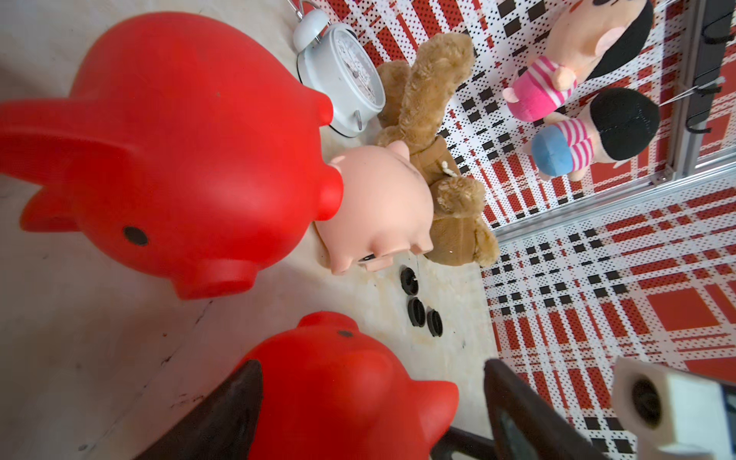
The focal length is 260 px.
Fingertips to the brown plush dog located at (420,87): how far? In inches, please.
roughly 11.7 inches

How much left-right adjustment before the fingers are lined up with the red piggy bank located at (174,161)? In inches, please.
2.5 inches to the left

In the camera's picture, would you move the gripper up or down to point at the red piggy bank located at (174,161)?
up

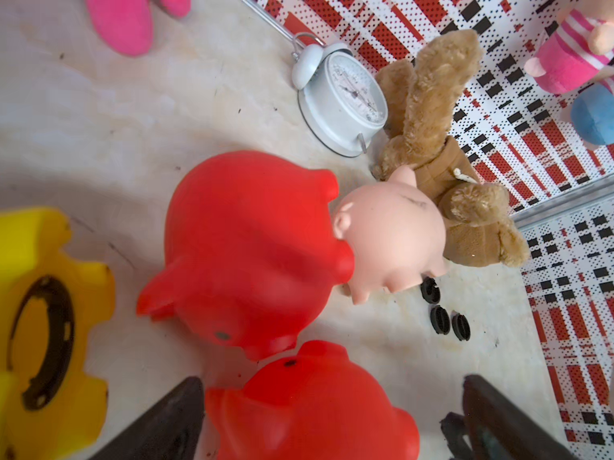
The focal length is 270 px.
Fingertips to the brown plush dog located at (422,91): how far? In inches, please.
roughly 12.1 inches

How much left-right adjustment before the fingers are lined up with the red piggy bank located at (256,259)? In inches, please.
1.4 inches to the left

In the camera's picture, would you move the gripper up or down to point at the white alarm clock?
up

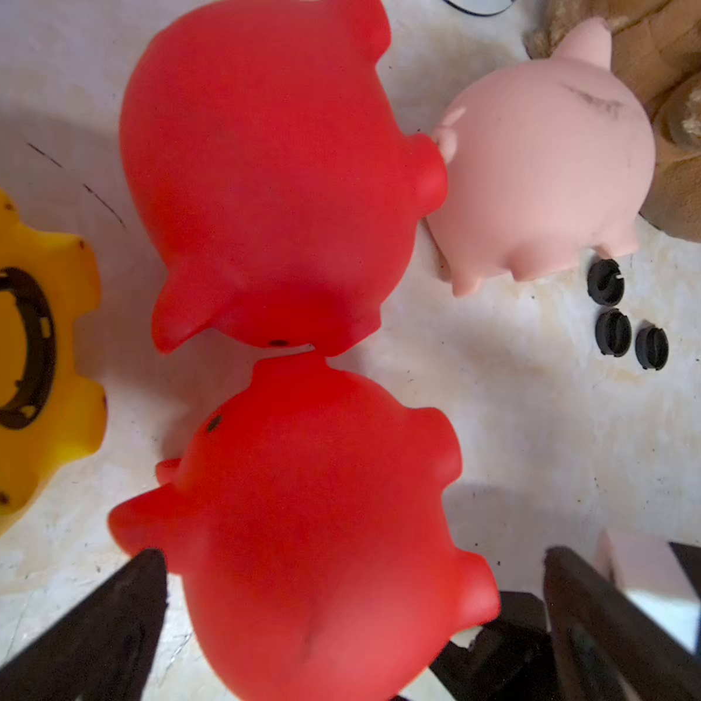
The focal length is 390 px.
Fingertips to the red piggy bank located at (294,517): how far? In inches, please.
roughly 0.8 inches

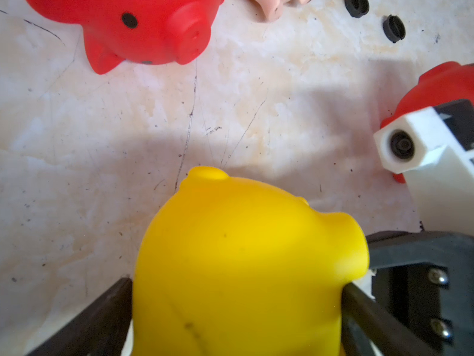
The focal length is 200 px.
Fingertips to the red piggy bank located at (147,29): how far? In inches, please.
roughly 5.2 inches

